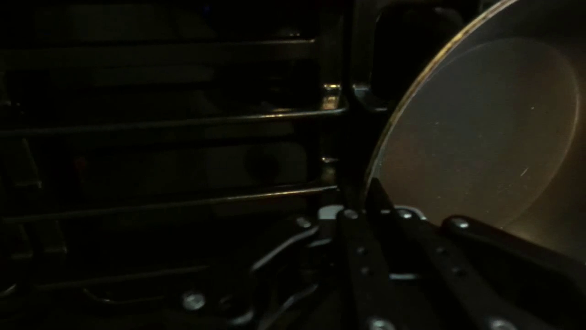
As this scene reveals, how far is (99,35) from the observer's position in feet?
0.640

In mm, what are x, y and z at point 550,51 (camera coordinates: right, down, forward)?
(130, -59, 172)

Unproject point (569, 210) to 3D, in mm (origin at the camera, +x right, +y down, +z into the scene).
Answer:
(168, 27, 206)

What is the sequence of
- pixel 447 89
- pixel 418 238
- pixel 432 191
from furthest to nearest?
pixel 432 191, pixel 447 89, pixel 418 238

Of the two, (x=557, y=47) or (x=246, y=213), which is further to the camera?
(x=246, y=213)

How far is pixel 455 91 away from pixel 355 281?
12.7 centimetres

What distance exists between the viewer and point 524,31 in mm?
160

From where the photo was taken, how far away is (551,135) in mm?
196

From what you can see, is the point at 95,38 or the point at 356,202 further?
the point at 95,38

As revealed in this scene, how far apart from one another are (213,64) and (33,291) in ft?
0.625

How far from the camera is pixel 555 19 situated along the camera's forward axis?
0.153 meters

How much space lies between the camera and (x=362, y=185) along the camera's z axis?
5.81 inches

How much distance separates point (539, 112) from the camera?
188mm

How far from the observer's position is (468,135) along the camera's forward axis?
18.4 cm

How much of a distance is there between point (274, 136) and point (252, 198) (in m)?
0.053

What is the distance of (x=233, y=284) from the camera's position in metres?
0.091

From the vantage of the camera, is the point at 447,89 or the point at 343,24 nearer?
the point at 447,89

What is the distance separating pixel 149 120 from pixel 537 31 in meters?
0.200

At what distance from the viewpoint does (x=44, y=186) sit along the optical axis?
21.3cm

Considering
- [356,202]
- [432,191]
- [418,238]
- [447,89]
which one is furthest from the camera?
[432,191]

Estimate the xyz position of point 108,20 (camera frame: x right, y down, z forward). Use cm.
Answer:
(-10.7, -8.4, 19.4)

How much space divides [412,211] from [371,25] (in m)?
0.126
